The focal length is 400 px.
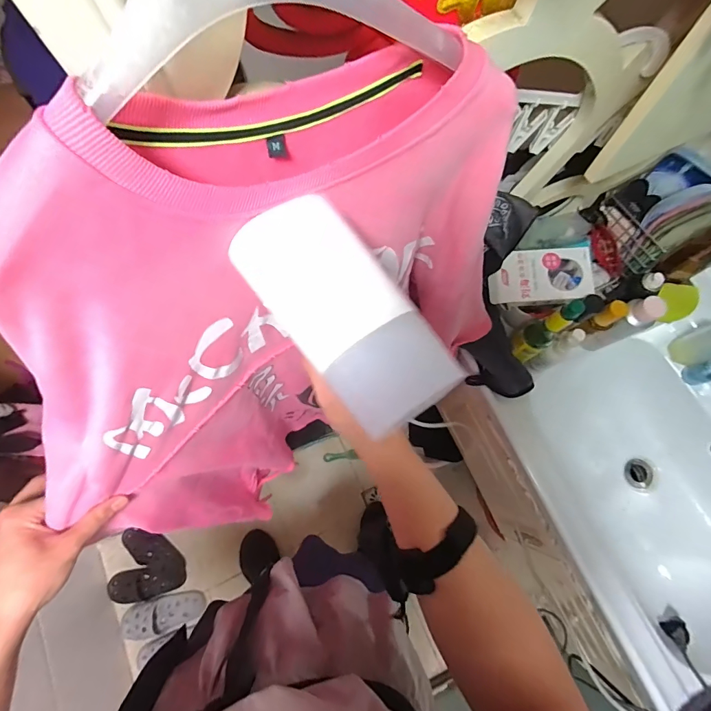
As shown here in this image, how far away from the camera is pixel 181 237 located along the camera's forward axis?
0.816 ft

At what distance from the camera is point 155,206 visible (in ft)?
0.728

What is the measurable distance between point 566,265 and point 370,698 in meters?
0.625

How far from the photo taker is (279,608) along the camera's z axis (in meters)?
0.465

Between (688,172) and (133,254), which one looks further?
(688,172)

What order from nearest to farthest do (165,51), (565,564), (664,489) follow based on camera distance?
1. (165,51)
2. (565,564)
3. (664,489)

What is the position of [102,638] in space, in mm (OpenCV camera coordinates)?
(-957, 1069, 1521)

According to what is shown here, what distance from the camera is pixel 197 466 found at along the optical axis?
0.493 m

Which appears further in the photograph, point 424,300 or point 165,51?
point 424,300

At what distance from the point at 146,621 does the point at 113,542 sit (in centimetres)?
29.3

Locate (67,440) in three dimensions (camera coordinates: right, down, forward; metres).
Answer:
(-0.255, 0.075, 0.357)

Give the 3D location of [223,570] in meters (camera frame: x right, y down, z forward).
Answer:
(-0.474, 0.769, 1.441)

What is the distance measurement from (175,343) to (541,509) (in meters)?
0.712

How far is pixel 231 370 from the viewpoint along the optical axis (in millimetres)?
413

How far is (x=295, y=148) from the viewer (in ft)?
0.925

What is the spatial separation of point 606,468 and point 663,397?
0.185m

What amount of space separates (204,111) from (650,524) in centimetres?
107.6

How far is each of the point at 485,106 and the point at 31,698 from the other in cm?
148.5

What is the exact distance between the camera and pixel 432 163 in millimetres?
318

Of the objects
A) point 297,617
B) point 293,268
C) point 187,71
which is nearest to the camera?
point 187,71

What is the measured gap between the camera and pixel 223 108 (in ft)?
0.775

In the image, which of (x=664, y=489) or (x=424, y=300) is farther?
(x=664, y=489)

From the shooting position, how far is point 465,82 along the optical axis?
0.851ft
